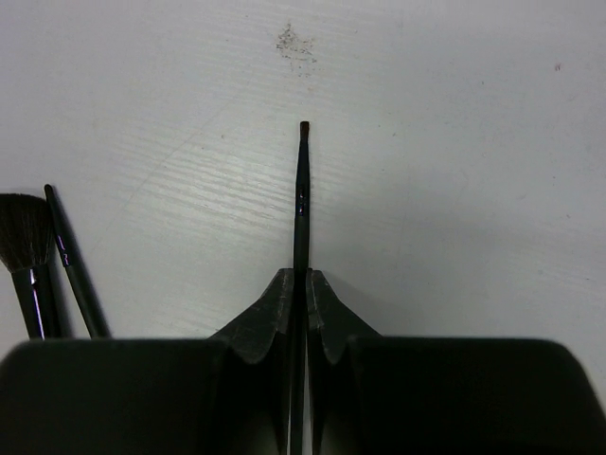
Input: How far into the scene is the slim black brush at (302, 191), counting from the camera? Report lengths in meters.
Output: Approx. 0.150 m.
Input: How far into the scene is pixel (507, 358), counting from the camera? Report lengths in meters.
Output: Approx. 0.032 m.
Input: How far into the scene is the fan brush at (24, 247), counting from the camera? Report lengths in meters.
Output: Approx. 0.150 m.
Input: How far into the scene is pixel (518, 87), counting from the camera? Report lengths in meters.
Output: Approx. 0.148 m.
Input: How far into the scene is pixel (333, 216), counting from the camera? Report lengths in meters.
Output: Approx. 0.150 m.
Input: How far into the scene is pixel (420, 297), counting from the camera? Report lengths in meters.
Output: Approx. 0.148 m.
